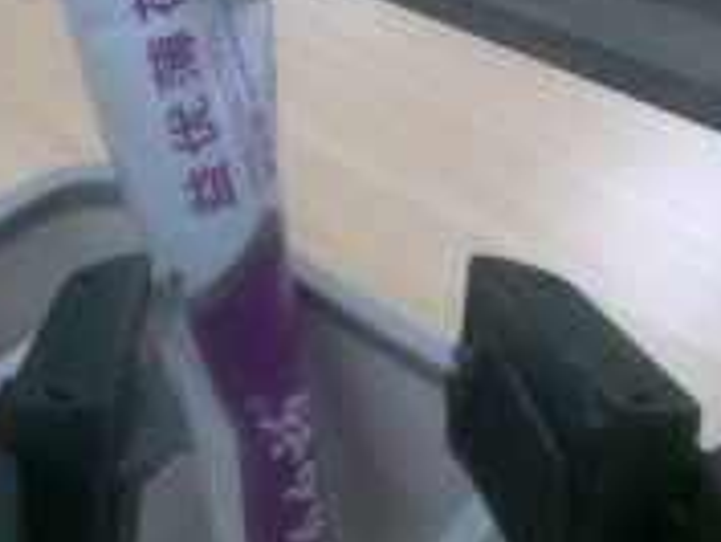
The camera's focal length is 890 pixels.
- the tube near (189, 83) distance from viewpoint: 127 millimetres
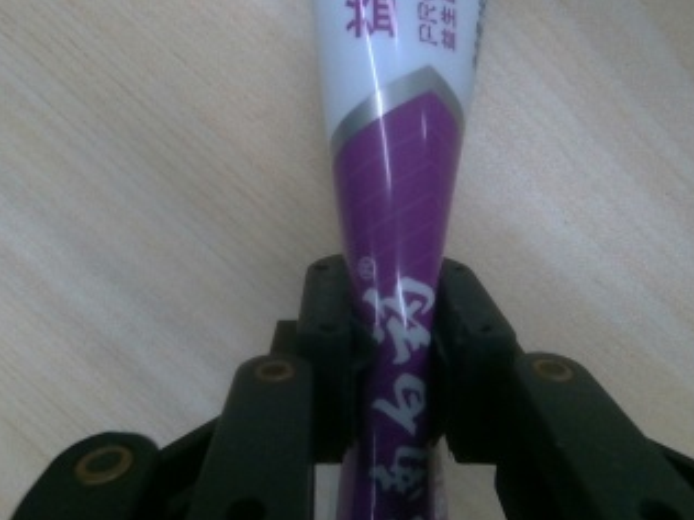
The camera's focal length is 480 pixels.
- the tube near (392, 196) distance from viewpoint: 74 millimetres
